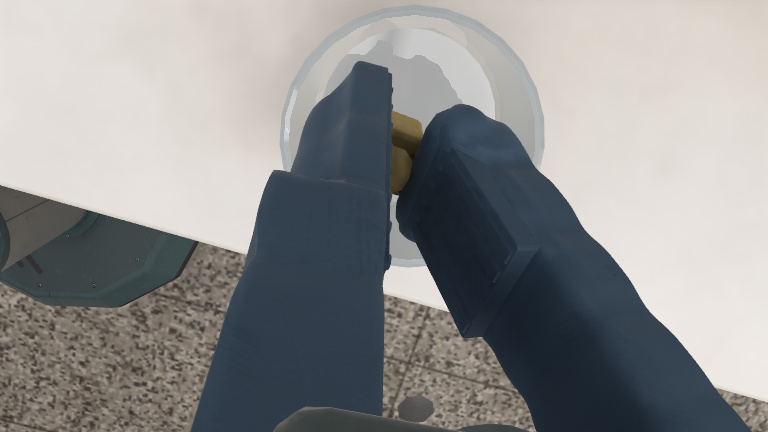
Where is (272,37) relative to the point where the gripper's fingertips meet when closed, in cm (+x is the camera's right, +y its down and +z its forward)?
(-4.5, -5.0, 8.8)

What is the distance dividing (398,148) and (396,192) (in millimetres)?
13

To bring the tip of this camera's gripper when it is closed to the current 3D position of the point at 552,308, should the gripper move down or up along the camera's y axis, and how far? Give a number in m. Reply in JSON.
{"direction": "down", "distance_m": 0.040}

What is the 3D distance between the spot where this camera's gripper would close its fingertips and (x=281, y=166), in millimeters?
114

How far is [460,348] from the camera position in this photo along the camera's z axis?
1.31 metres

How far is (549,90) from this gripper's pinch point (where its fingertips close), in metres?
0.12

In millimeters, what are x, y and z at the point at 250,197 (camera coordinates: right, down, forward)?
(-61, -8, 259)

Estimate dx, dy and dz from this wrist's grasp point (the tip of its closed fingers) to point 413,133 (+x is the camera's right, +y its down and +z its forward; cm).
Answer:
(0.9, 0.3, -0.6)

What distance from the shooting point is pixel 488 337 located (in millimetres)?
119

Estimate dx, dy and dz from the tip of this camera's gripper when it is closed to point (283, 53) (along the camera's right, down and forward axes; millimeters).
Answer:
(-40, -44, 90)

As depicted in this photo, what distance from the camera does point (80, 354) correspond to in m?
1.33

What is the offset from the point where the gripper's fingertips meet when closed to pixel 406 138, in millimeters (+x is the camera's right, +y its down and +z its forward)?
(7, 5, -9)

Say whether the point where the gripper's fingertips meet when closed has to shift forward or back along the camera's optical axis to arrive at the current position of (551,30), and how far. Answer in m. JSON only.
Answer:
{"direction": "forward", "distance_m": 0.085}

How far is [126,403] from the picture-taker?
4.497 ft

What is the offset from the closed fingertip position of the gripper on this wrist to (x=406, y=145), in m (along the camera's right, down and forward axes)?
(0.007, 0.006, -0.009)

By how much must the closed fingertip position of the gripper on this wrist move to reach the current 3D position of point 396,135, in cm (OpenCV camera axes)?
(0.5, 0.4, -1.0)

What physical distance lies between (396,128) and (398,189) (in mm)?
18

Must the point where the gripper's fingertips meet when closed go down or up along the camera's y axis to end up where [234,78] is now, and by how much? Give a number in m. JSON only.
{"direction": "up", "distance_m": 0.035}

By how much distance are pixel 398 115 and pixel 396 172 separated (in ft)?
0.13

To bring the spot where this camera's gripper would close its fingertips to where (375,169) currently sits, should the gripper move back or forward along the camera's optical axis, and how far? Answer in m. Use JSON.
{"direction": "back", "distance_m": 0.045}
